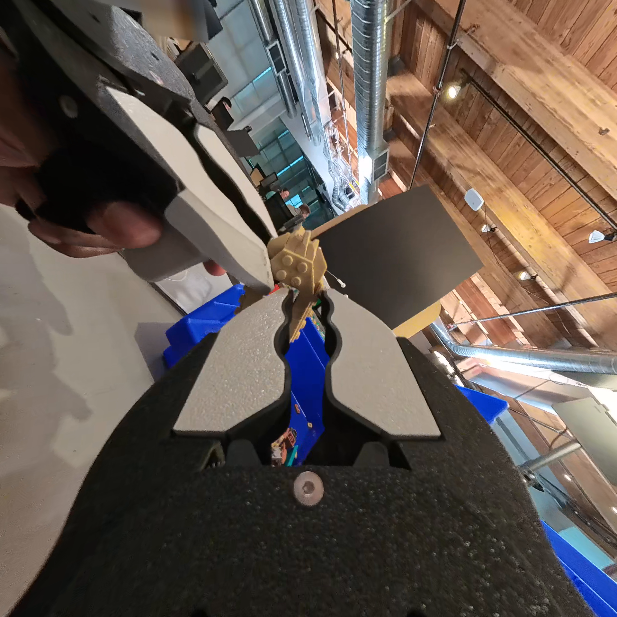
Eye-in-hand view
Give the range difference of the spot at <566, 155> relative to the spot at <60, 198>. No need to be exact. Answer in a sentence. The camera's distance to the spot at <566, 155> is greater than its distance to the spot at <60, 198> by 232 centimetres.
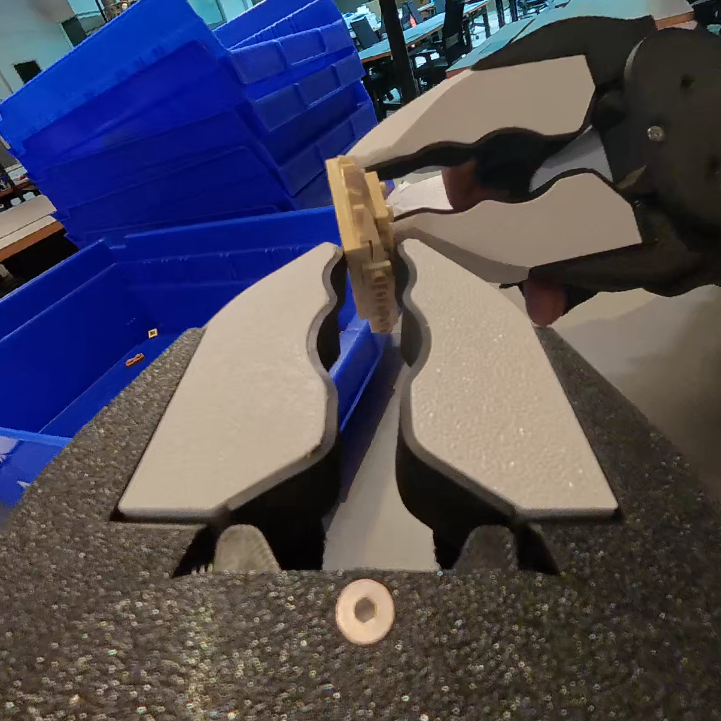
Give the range difference of the spot at <135, 300> relative to the spot at <315, 275>. No need to be exact. Answer in a sentence. The camera's distance to the spot at <135, 300> is greater than its distance to the spot at <315, 275> by 36 centimetres.
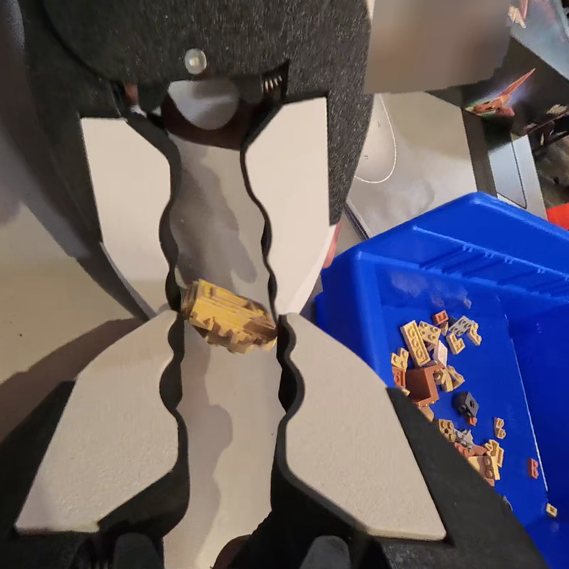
Give the range difference of the spot at <345, 230> relative to the spot at <280, 145>. No need to be exact. Answer in a sentence. The camera's distance to the spot at <345, 230> is greater than its distance to the spot at <280, 145> by 16 centimetres.
